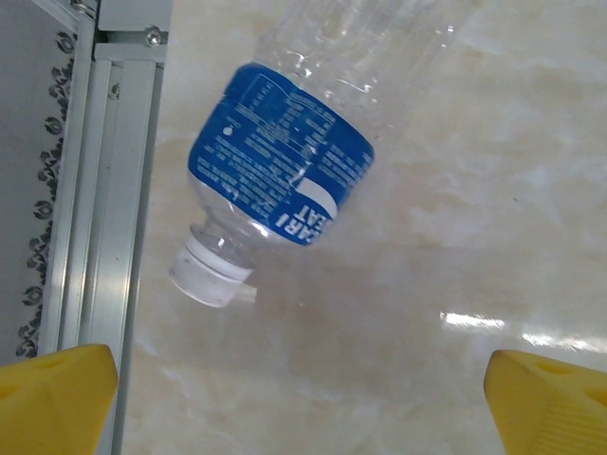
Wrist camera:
Give me the depth of the point at (x=483, y=92). I need it in cm.
Answer: Roughly 17.5 centimetres.
How far do you reckon the point at (x=383, y=168) is from the point at (x=483, y=92) (cm)?
Answer: The distance is about 5.8 centimetres.
Please tell me the depth of the point at (x=333, y=270) as seen from the camera. I need it in cm.
Answer: Somewhere near 18.3 centimetres.
Find the distance between the point at (x=423, y=432) and the camera. I need it in cm.
Answer: About 17.4 centimetres from the camera.
How far from the point at (x=423, y=432) is the point at (x=371, y=440) (cm)?
Answer: Best guess: 2.5 centimetres.
What distance separates the point at (x=383, y=168) from the camera (cm)?
Answer: Looks like 18.1 centimetres.
how far away is the point at (x=371, y=440) from the camera in this shot
I need it in cm.
Answer: Close to 17.8 centimetres.
